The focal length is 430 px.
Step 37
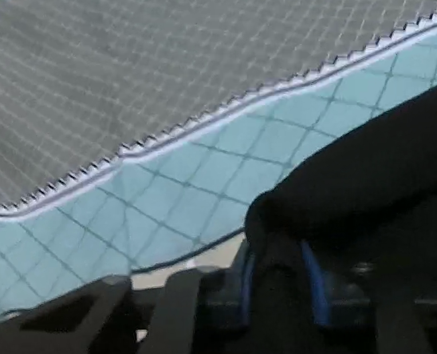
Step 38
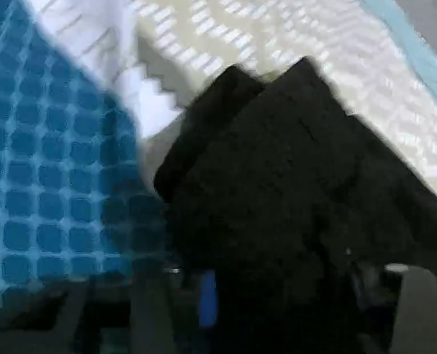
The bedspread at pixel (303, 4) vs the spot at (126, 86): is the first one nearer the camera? No.
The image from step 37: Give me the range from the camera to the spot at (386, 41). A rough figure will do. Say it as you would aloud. Twenty-four centimetres.
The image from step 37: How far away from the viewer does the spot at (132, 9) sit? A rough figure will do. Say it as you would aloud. Thirty-seven centimetres.
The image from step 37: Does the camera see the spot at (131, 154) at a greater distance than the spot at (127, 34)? No.
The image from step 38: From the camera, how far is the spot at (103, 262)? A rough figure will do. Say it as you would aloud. Seventeen centimetres.
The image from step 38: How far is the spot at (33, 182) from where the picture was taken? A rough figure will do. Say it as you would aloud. Seventeen centimetres.
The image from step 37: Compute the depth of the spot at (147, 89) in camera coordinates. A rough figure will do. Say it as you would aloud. Thirty-two centimetres.
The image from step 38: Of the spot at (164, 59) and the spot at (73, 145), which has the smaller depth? The spot at (73, 145).
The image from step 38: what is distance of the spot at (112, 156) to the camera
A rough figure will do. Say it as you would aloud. Nineteen centimetres.
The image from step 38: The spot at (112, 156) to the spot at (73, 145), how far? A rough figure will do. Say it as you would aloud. Two centimetres.
